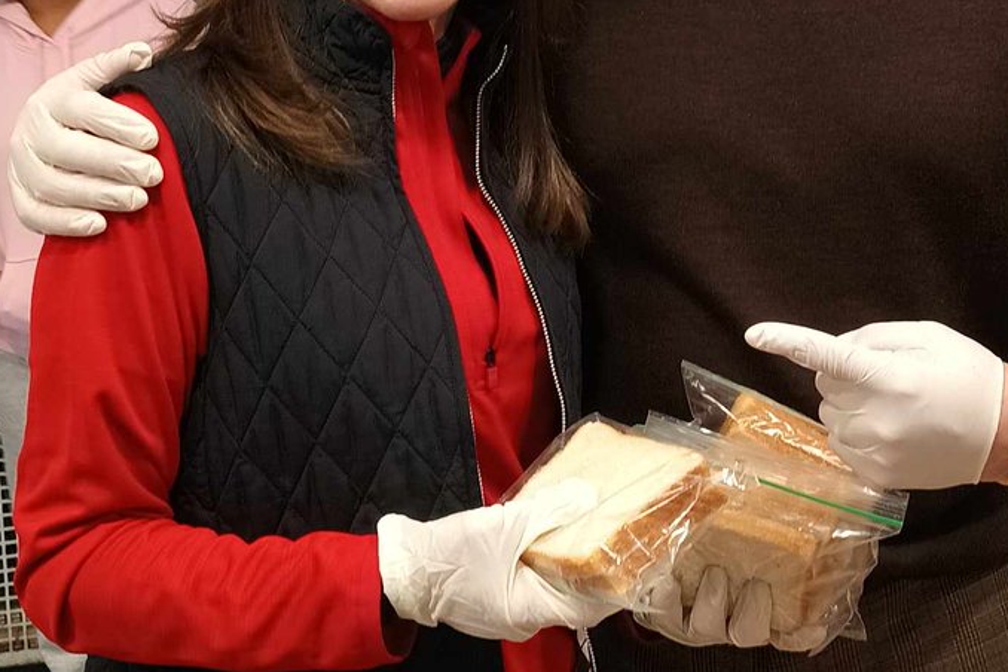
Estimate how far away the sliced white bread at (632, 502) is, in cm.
107.6
